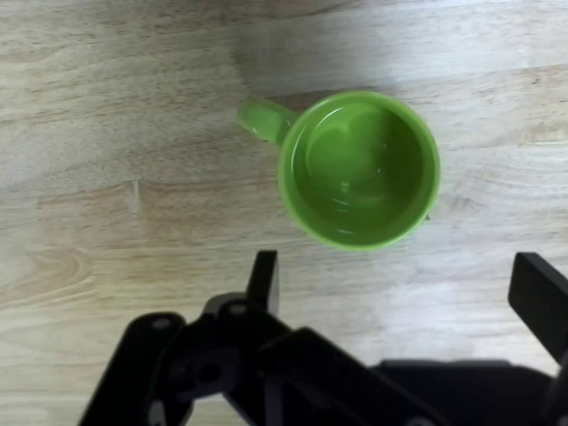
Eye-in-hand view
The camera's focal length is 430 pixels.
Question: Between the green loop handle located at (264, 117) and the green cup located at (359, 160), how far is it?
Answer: Roughly 3.0 inches.

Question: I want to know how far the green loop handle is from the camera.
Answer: Close to 9.4 inches.

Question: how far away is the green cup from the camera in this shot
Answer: Approximately 11.3 inches.

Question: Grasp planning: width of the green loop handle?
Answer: Something like 0.8 inches.

